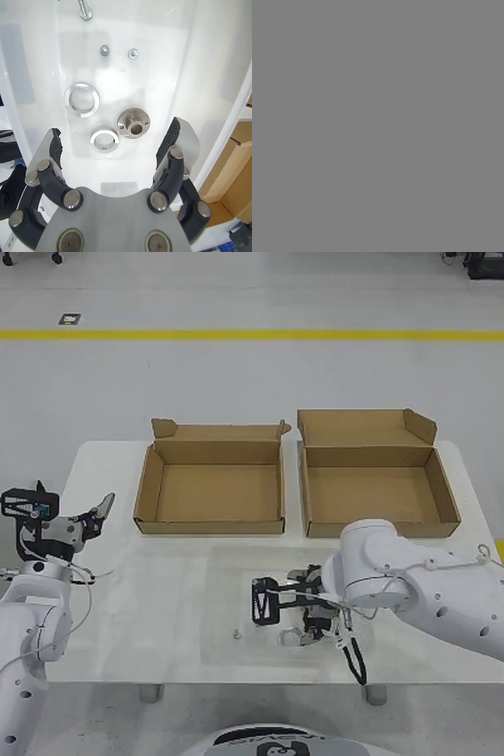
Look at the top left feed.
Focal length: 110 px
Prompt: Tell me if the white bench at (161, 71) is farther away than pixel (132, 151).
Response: No

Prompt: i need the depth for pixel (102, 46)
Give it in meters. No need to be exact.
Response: About 0.14 m

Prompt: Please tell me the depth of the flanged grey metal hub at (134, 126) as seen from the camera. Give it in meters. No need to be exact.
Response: About 0.19 m

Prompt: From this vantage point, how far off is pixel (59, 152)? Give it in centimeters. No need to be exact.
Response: About 10 cm

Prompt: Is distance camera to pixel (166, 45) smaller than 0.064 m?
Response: No

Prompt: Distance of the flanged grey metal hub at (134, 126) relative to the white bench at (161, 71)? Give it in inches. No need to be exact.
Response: About 4 in

